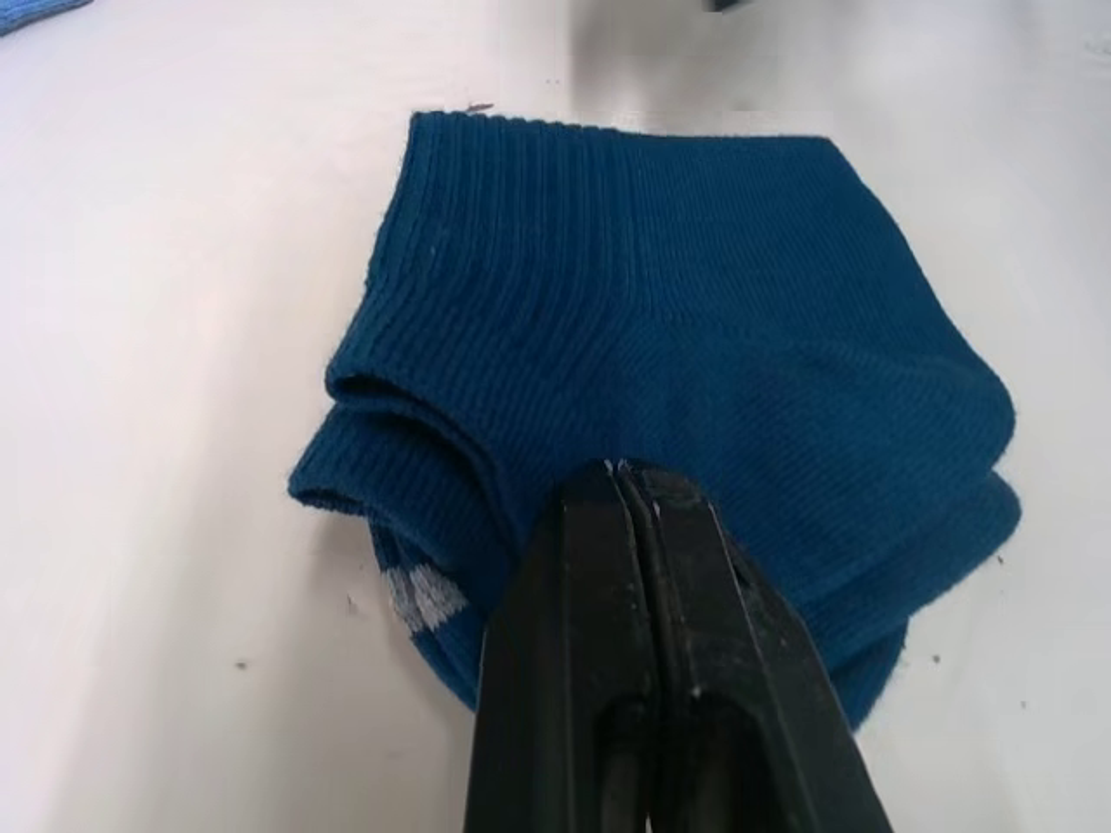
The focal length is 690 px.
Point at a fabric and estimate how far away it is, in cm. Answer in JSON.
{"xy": [712, 311], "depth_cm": 11.2}
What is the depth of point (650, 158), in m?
0.130
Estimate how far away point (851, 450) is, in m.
0.096
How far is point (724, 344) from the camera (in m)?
0.108
